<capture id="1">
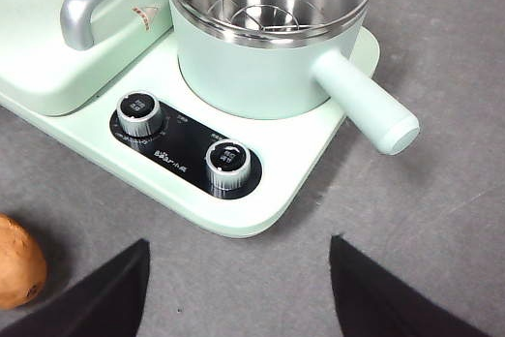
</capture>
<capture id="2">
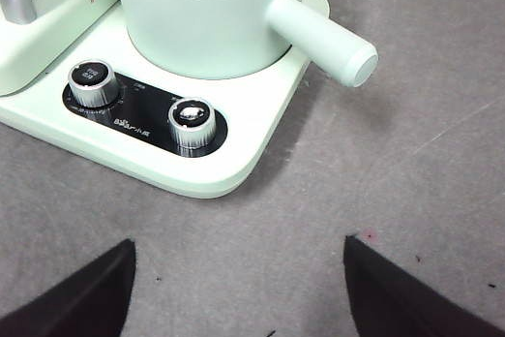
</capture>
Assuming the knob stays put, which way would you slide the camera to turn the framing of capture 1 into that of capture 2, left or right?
Right.

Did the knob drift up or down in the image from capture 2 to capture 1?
Down.

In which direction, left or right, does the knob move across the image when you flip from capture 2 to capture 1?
Right.

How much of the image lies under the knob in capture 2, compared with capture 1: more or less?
More.

